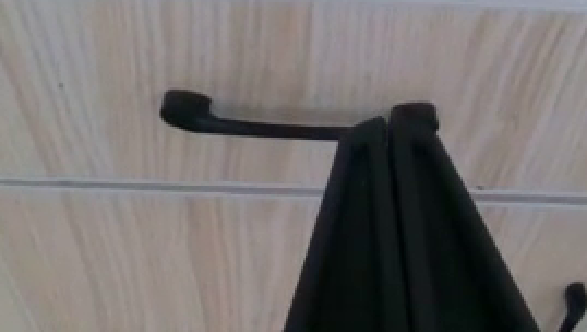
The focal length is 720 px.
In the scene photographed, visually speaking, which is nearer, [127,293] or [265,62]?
[265,62]

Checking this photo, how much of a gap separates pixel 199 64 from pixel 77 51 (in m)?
0.051

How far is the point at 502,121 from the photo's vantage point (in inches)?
13.23

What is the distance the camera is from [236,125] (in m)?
0.324

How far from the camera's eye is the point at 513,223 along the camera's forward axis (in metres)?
0.404

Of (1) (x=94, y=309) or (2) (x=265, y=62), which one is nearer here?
(2) (x=265, y=62)

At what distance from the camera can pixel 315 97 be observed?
1.064 feet

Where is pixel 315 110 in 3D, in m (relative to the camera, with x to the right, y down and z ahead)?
(0.012, -0.025, 0.330)

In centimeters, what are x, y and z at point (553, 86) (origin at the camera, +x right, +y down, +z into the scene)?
(11.9, -3.6, 31.9)

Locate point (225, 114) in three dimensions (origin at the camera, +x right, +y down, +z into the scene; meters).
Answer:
(-0.029, -0.023, 0.335)

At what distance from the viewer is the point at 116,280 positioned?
0.458 metres

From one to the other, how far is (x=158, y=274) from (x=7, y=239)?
0.292 ft

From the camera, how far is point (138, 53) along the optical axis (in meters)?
0.309

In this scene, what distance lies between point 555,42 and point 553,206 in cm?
12.4

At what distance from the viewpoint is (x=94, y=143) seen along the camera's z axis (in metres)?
0.355

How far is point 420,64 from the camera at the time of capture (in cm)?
30.9

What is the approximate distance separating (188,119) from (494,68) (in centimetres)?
13.7

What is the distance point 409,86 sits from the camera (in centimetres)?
31.9

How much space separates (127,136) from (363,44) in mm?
125

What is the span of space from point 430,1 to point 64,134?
184 mm
